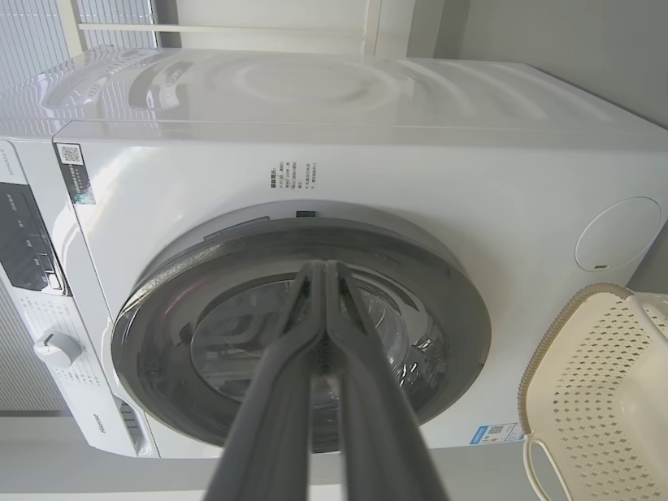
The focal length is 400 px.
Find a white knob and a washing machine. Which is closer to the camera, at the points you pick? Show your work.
White knob: pixel (56, 347), depth ≈ 52.1 cm
Washing machine: pixel (171, 170), depth ≈ 40.0 cm
Comparison: 40.0 < 52.1
Answer: washing machine
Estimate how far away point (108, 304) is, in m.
0.492
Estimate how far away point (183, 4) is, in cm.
114.2
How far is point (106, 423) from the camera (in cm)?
67.5
